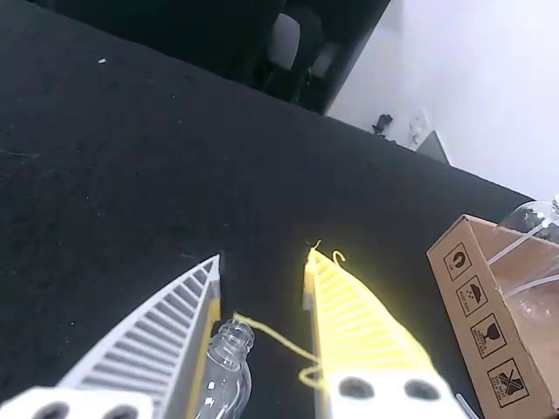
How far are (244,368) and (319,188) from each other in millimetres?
195

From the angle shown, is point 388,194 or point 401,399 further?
point 388,194

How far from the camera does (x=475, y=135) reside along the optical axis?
4.594 feet

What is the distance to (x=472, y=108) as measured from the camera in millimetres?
1459

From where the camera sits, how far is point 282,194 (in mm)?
347

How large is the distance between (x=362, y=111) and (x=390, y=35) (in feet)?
1.22

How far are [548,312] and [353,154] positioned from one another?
23.8cm

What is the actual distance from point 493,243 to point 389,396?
312 mm

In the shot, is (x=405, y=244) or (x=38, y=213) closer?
(x=38, y=213)

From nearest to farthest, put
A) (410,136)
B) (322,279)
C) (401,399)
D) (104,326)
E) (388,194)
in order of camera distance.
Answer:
(401,399)
(322,279)
(104,326)
(388,194)
(410,136)

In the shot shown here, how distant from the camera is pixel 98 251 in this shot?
24.1cm

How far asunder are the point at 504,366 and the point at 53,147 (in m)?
0.34

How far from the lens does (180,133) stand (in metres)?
0.35

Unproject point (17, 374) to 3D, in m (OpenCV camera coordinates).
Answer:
(-0.115, 0.078, 0.182)

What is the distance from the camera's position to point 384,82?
186.8cm

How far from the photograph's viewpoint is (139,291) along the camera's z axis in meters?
0.23

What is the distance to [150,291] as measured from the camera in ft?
0.77

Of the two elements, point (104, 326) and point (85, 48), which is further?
point (85, 48)

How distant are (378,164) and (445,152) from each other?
124.7 centimetres

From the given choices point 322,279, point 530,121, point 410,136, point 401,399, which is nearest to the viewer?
point 401,399

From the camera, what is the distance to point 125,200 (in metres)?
0.28

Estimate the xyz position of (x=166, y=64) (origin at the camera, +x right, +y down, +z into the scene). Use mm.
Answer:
(-109, -149, 424)

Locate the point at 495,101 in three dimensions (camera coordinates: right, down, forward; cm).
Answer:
(76.6, -34.7, 134.7)
